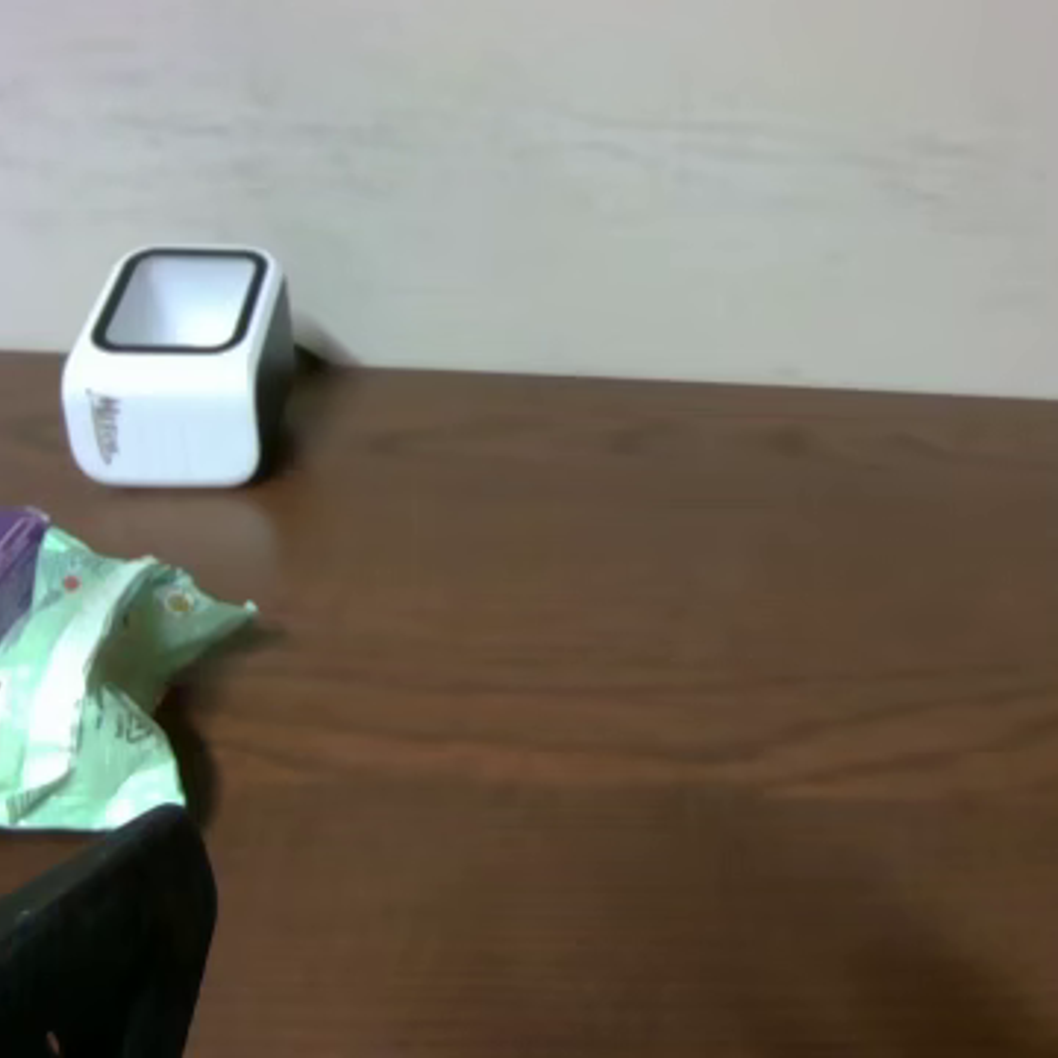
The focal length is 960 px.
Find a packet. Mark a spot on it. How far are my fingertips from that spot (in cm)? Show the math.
Where the fingertips would meet: at (659, 875), depth ≈ 9.5 cm
Packet: at (33, 753), depth ≈ 26.9 cm
Forward = object depth − fingertip depth = 26.9 − 9.5 = 17.4 cm
Right of the fingertips ≈ -17.8 cm
Down from the fingertips ≈ 3.0 cm
Distance = √(forward² + right² + down²) = √(17.4² + (-17.8)² + 3.0²) = 25.1 cm
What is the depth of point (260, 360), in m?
0.459
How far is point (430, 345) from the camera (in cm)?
60.2
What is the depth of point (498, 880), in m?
0.287
